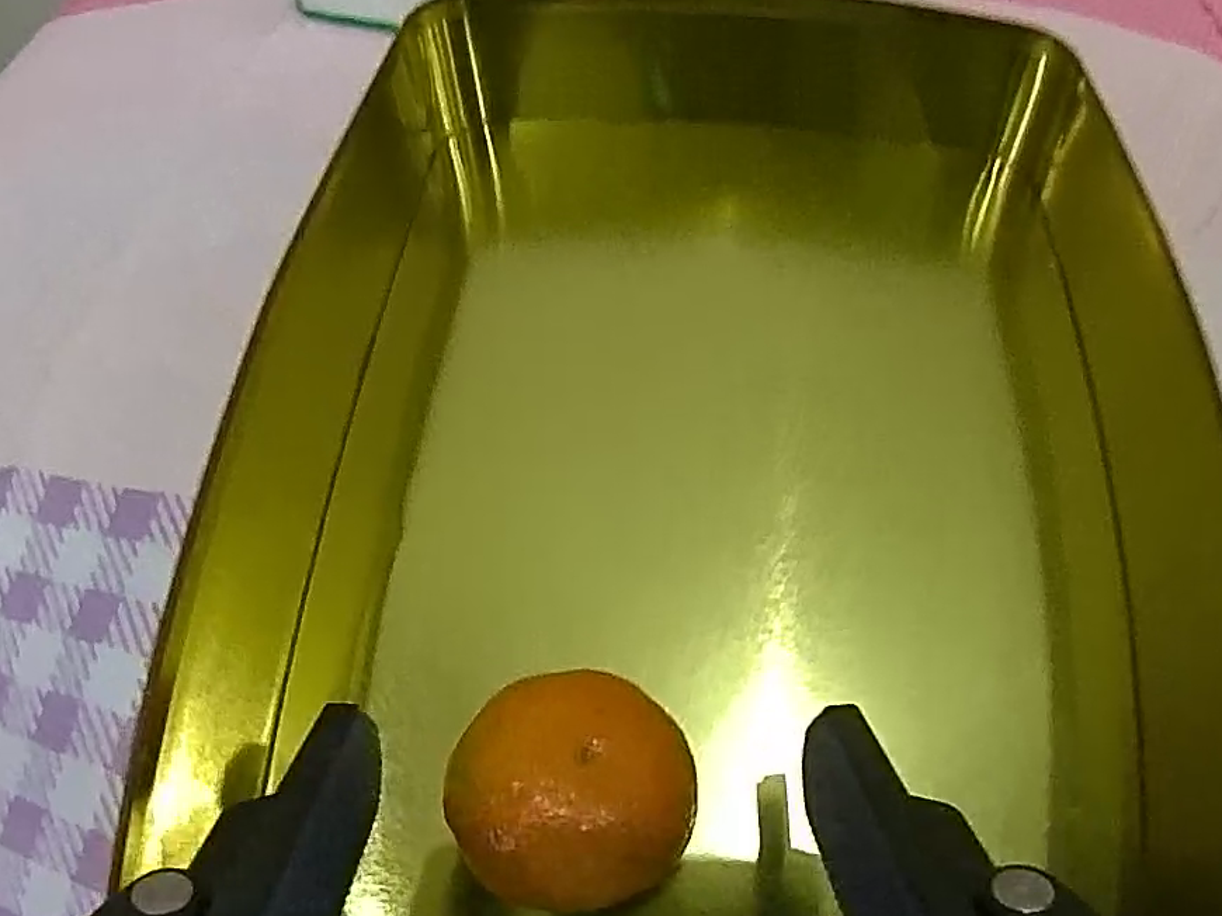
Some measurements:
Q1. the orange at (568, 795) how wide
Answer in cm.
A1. 3.9 centimeters

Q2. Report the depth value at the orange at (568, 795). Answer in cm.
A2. Approximately 12.4 centimeters.

